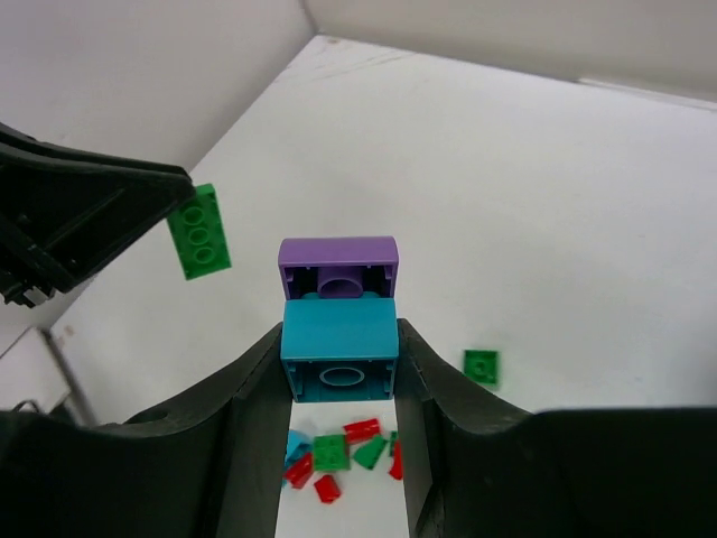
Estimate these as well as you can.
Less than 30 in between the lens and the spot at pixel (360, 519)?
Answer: yes
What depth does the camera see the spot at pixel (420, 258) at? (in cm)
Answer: About 50.1 cm.
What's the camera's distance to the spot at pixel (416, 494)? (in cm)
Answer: Roughly 8.8 cm from the viewpoint.
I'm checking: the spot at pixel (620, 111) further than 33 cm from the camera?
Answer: yes
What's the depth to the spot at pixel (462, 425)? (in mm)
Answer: 63 mm, roughly.
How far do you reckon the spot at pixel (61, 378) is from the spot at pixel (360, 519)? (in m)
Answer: Around 0.507 m.
